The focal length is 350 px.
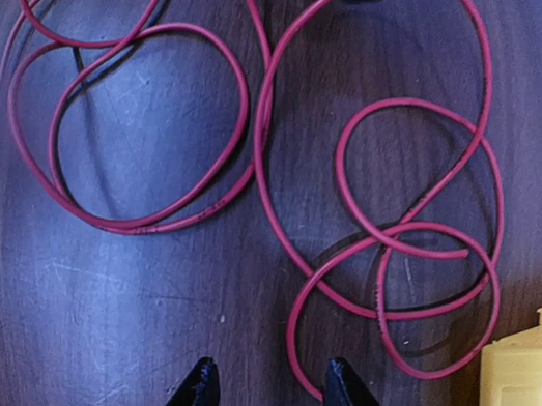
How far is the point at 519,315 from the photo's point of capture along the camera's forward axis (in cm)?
13.8

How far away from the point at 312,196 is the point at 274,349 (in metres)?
0.06

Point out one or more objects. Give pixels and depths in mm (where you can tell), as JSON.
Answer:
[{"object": "red cable", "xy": [261, 118]}, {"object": "tabletop", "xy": [126, 346], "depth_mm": 129}]

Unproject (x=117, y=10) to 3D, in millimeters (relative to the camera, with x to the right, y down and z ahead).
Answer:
(-74, -92, 140)

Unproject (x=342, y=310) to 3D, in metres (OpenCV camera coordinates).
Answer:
(0.029, 0.043, 0.135)

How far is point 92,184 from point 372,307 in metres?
0.12

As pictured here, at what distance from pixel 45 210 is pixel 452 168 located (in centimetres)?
17.8

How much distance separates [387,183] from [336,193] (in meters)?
0.02

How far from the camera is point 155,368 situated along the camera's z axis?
0.13 m

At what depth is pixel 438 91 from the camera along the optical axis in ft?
0.47

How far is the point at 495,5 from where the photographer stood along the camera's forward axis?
152 millimetres

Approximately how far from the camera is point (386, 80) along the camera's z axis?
144 millimetres

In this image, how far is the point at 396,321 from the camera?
0.444ft

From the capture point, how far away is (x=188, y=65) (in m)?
0.14

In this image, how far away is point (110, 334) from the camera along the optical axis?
0.422ft
